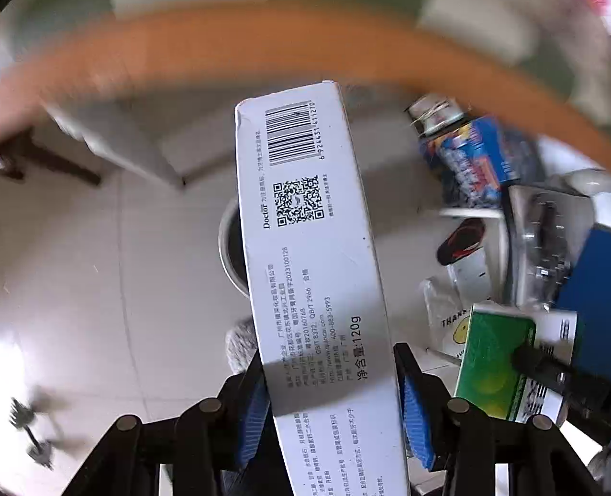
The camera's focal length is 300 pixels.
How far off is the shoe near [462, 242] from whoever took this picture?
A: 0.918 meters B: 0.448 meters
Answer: A
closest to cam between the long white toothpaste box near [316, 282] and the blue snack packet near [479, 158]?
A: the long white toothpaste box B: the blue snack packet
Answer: A
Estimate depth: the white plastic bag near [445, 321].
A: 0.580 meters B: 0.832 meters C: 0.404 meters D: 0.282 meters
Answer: B
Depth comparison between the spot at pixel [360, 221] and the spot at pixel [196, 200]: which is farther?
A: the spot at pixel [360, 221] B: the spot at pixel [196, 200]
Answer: B
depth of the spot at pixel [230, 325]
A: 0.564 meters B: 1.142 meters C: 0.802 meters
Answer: C
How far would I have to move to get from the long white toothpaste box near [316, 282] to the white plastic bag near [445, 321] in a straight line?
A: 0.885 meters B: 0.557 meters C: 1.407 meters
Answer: A
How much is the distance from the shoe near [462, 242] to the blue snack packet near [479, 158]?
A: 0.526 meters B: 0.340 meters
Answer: B
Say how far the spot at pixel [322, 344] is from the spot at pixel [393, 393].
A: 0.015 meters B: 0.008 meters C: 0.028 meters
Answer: C
